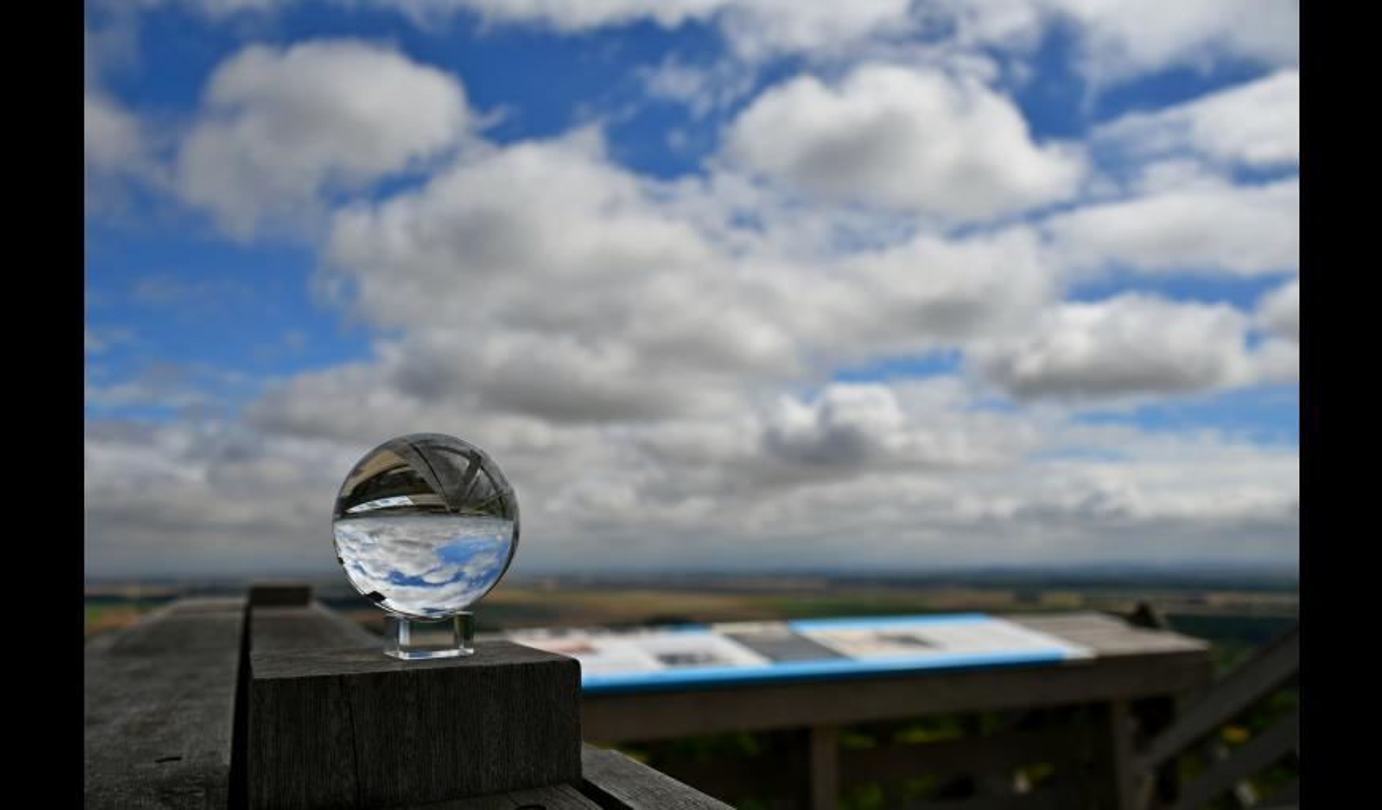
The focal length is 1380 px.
I'm wondering whether the crystal ball is less wide than 14 cm. True or false? true
Can u tell how long the clear glass stand is
I need it in cm. No need to be exact. 4 cm
How far do you reckon the clear glass stand at pixel [429, 637] is from the crystal ball at pixel [424, 526], in cm? No need to be exact. 5 cm
